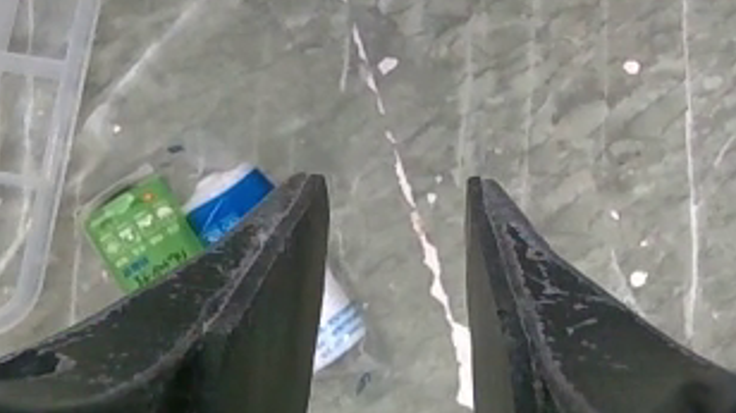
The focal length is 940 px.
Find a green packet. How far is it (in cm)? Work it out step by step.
Pixel: (139, 232)
Opposite edges: (101, 254), (177, 210)
Span in the image = sqrt((177 - 101)^2 + (254 - 210)^2) = 88 px
Physical span ≈ 3.2 cm
Distance = focal length * physical span / span in the image = 940 * 3.2 / 88 = 34.2 cm
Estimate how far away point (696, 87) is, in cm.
43.1
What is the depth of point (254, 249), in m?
0.106
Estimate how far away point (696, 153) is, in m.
0.423
